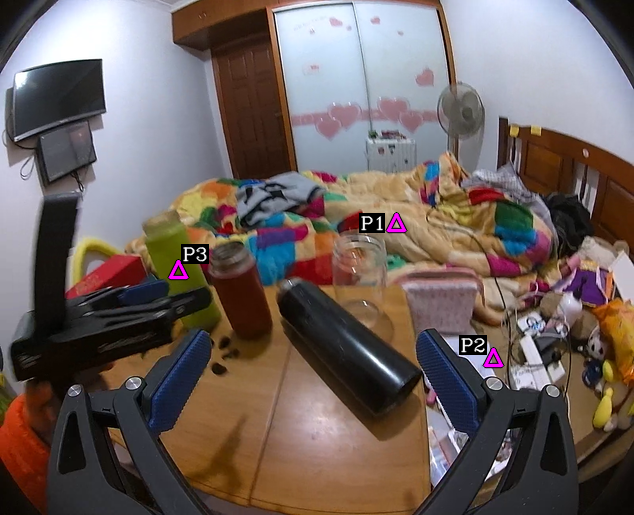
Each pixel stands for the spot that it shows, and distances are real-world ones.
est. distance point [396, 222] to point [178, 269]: 53.0cm
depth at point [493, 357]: 40.3cm
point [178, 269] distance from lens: 28.7cm
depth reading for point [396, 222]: 61.6cm
